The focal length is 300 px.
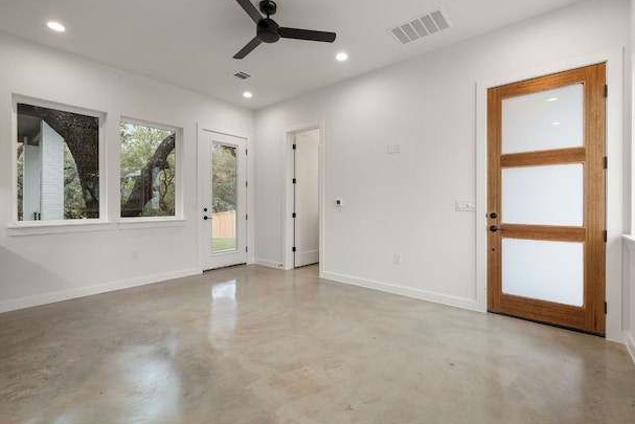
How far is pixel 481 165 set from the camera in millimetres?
3271

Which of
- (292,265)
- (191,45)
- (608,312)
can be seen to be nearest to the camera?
(608,312)

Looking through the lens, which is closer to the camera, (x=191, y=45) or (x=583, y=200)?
(x=583, y=200)

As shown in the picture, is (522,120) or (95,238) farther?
(95,238)

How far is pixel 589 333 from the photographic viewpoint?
8.96 ft

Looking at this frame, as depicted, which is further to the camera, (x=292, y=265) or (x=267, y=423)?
(x=292, y=265)

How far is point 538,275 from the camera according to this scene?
3013 millimetres

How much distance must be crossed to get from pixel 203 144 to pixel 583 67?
4.97 m

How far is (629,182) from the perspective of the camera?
2500mm

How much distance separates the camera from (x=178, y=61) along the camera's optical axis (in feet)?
12.8

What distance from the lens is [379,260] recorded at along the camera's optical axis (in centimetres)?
416

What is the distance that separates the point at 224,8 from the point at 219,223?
347 centimetres

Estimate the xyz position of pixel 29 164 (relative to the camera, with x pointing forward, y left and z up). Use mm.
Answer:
(3611, 3445, 565)

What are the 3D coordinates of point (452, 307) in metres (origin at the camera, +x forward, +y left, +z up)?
(3.46, -1.54, -1.08)

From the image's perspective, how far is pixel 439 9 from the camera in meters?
2.86

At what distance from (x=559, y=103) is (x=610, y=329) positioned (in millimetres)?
2074

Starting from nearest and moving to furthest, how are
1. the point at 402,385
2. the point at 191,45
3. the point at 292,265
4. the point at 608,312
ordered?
the point at 402,385 → the point at 608,312 → the point at 191,45 → the point at 292,265

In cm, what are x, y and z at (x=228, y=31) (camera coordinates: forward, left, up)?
(322, 95, 193)

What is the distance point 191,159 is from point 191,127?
1.77ft

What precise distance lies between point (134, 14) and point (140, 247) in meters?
2.98

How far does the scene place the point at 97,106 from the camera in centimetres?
398

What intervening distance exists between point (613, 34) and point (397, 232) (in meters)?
2.73

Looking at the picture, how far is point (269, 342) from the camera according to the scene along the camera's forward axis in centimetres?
257
